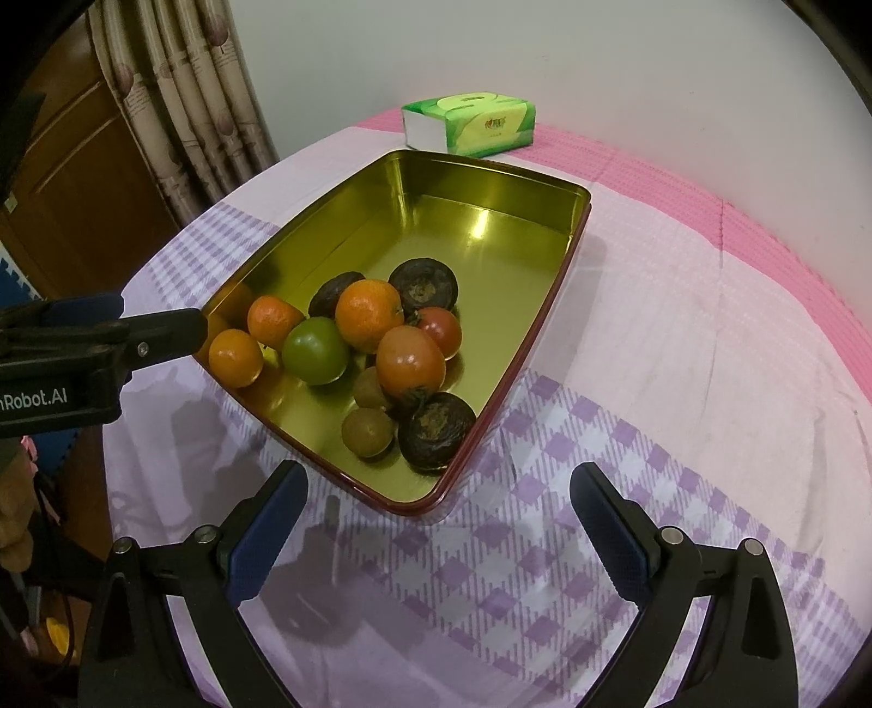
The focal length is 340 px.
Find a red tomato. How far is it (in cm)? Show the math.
Pixel: (434, 321)
Endpoints: (423, 307), (459, 347)
Size in the image = sqrt((459 - 423)^2 + (347 - 307)^2) = 54 px
Physical size ≈ 2.7 cm
Distance from the camera = focal length * physical size / size in the image = 340 * 2.7 / 54 = 17.0 cm
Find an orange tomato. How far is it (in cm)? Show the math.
Pixel: (410, 362)
Endpoints: (400, 326), (418, 399)
Size in the image = sqrt((418 - 400)^2 + (399 - 326)^2) = 75 px
Physical size ≈ 3.3 cm
Distance from the camera = focal length * physical size / size in the image = 340 * 3.3 / 75 = 15.0 cm
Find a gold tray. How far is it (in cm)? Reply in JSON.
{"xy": [507, 227], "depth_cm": 24.4}
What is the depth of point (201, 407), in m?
0.18
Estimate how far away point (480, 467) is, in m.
0.15
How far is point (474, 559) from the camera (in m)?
0.13
